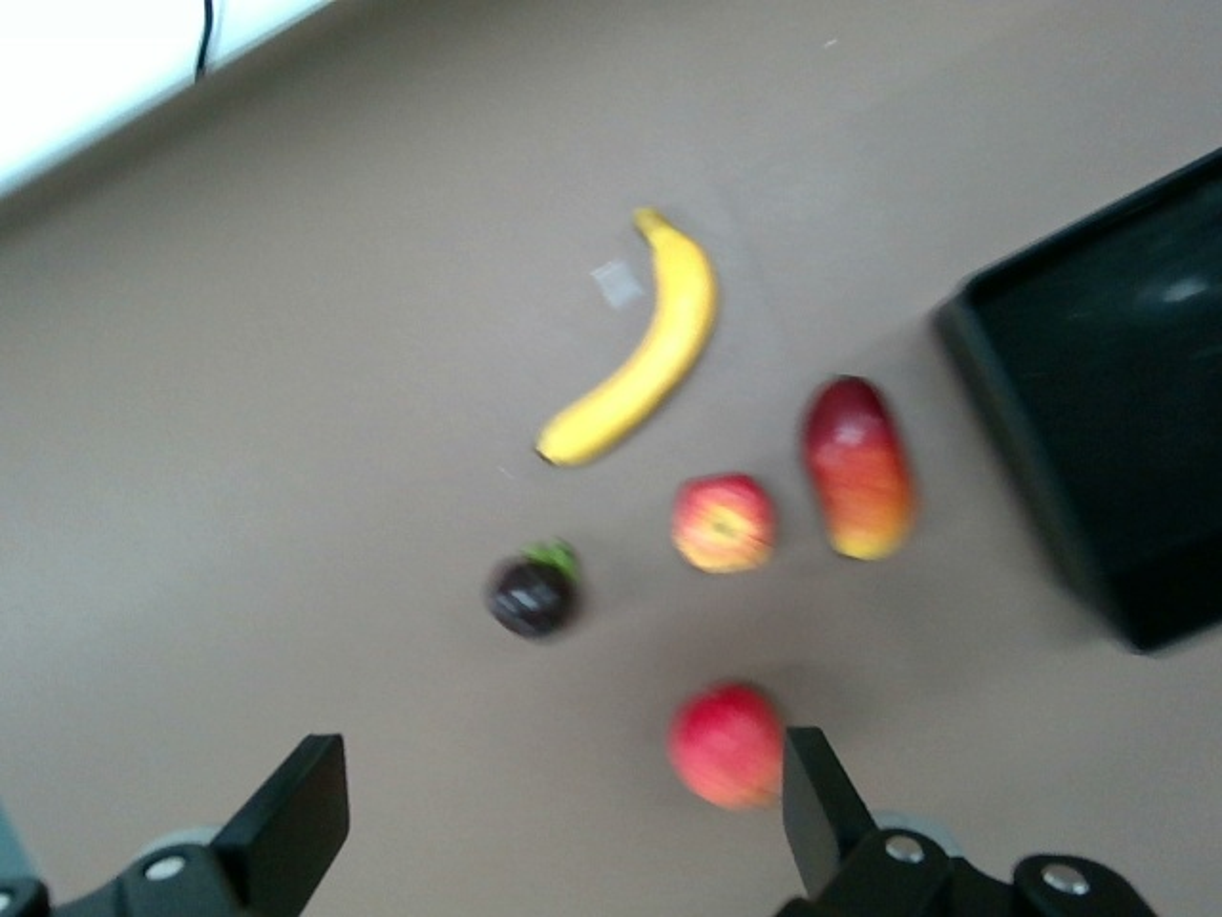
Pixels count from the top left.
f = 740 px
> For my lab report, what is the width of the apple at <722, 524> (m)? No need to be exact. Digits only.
0.07
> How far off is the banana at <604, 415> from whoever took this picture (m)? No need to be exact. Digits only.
0.52
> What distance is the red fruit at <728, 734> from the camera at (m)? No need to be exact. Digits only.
0.49
